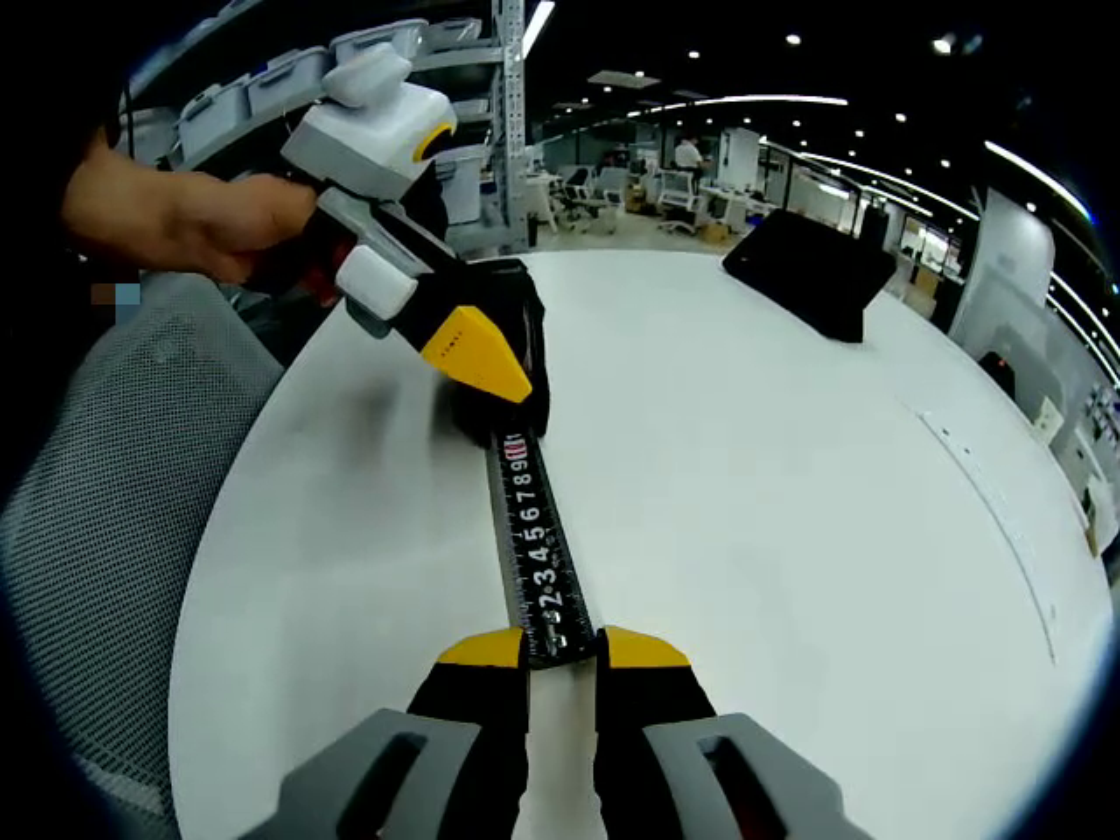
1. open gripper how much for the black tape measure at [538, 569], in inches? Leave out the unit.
0.9
